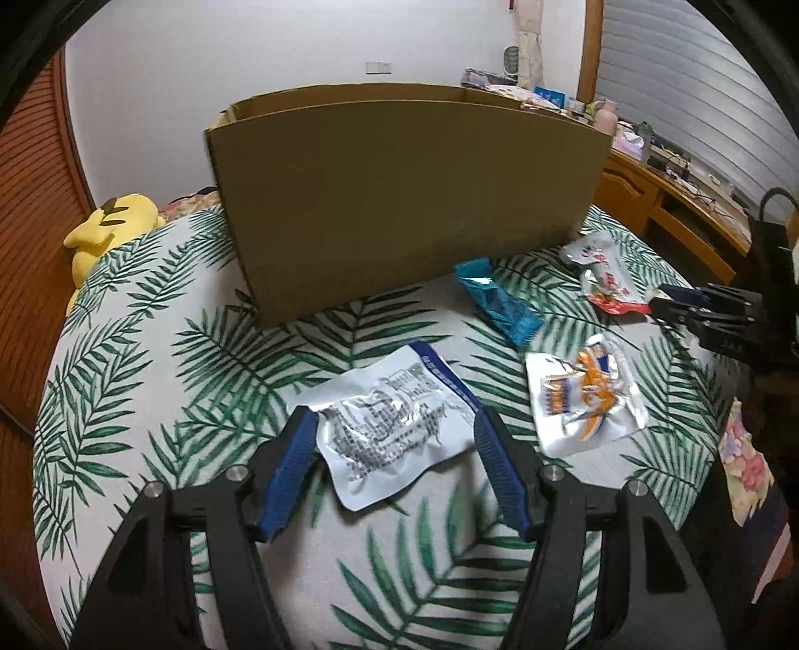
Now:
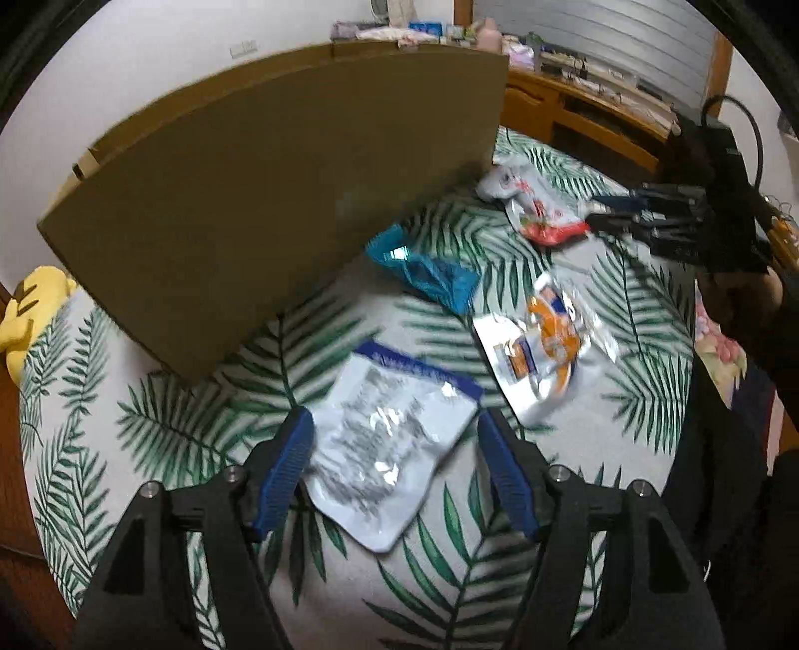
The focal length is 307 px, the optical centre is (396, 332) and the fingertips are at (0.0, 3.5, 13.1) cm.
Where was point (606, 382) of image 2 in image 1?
[629, 444]
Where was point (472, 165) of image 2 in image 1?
[561, 230]
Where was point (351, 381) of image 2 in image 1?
[396, 365]
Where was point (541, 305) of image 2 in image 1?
[588, 357]
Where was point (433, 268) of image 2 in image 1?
[506, 301]
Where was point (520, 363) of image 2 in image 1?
[557, 400]
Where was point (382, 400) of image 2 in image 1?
[417, 391]
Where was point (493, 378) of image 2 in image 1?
[529, 406]
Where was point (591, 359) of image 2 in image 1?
[620, 419]
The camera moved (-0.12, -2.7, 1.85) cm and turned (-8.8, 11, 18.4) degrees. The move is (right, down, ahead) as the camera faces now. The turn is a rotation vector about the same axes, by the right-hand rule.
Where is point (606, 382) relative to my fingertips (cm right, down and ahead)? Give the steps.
In image 1: (629, 444)
Lens distortion: large, but it mostly cancels out here
With the camera's turn undone = (629, 444) rotated by (8.8, -11, -18.4) degrees = (556, 325)
Disparity in y = 325 - 382 = -57 px
Pixels from centre = 325 - 332 = -7 px
Depth = (focal length * move down - pixels from centre * move ahead) / disparity = (307 * (-2.7) - (-7) * 1.85) / (-57) = (-828.9 - (-12.95)) / (-57) = -815.95 / (-57) = 14.3 cm
Right of the camera ~ 11.9 cm
Down from the camera ~ 2.8 cm
Offset = (right, down, depth) - fingertips = (11.9, 2.8, 14.3) - (0.0, 3.5, 13.1) = (11.9, -0.7, 1.2) cm
Between the fingers? no
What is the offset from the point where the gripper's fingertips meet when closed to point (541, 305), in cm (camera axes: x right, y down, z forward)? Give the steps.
In image 1: (588, 357)
Lens distortion: too large to triangulate
Estimated depth ~ 15.4 cm
Right of the camera ~ 7.9 cm
Down from the camera ~ -1.4 cm
Offset = (right, down, depth) - fingertips = (7.9, -1.4, 15.4) - (0.0, 3.5, 13.1) = (7.9, -4.9, 2.3) cm
Between the fingers? no
